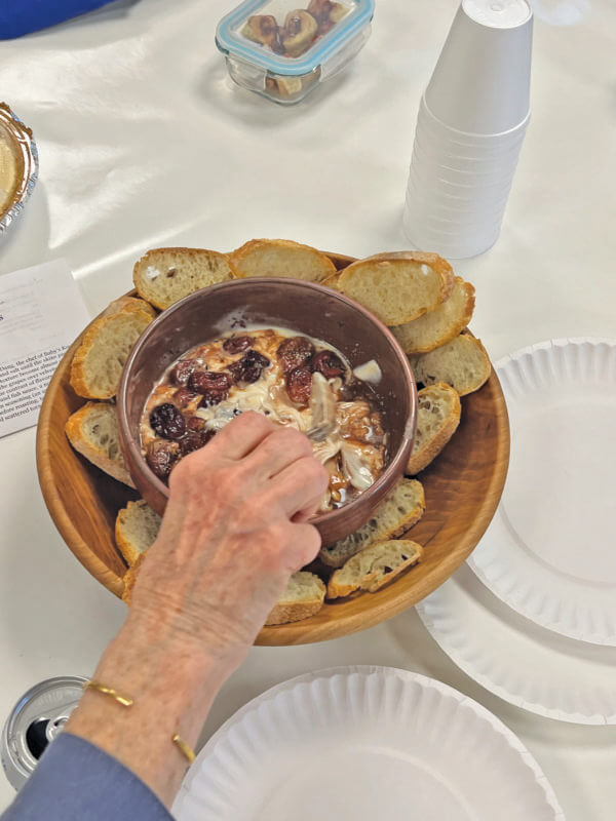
Report the depth value at the gold bracelet near (129, 703).

24.9in

is the baguette slice near (396, 284) closer than 20in to the camera

nope

Please determine whether the spot at pixel (474, 482) is closer to the camera than the spot at pixel (328, 228).

yep

Tell me if the wooden serving bowl near (438, 530) is nearer to the camera than 70in.

yep

What's the distance from my viewpoint to the pink ceramic bowl near (287, 314)?

35.3in

What's the camera's distance to the spot at pixel (472, 112)?

36.0in

Camera-to-spot at pixel (535, 460) range?

36.1in

